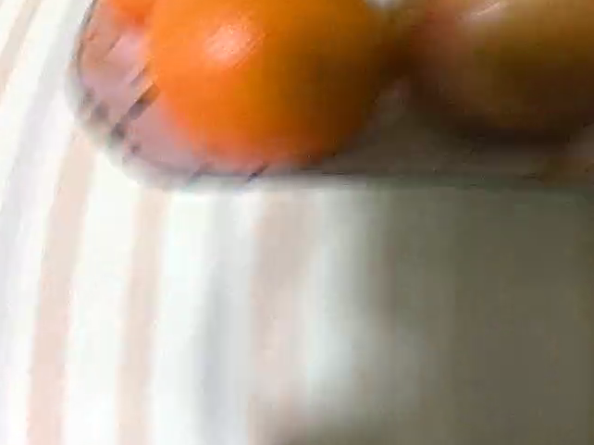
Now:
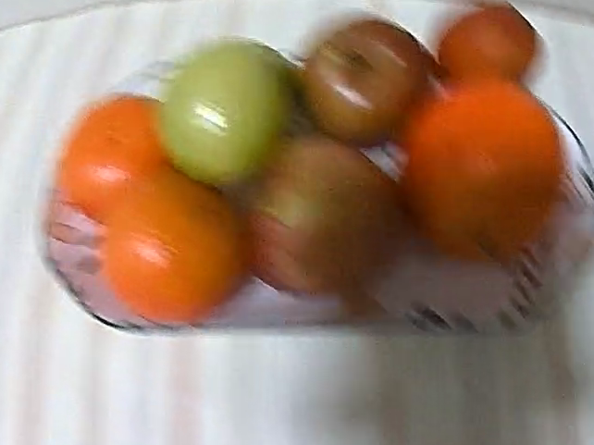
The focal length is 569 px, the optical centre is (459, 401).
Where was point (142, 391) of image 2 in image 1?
[216, 289]
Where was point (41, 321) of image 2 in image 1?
[73, 206]
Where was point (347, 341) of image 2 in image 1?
[545, 225]
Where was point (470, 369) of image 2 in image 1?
out of view
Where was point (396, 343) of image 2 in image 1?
out of view
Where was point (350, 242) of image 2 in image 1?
[572, 50]
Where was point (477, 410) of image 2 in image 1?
out of view
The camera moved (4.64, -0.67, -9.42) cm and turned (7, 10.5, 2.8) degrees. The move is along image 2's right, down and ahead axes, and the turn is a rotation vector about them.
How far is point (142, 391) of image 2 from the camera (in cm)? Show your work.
In image 1: (216, 289)
Lens distortion: too large to triangulate
Depth by eye ≈ 24.5 cm
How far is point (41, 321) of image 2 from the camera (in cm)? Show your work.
In image 1: (73, 206)
Lens distortion: too large to triangulate
Depth by eye ≈ 23.7 cm
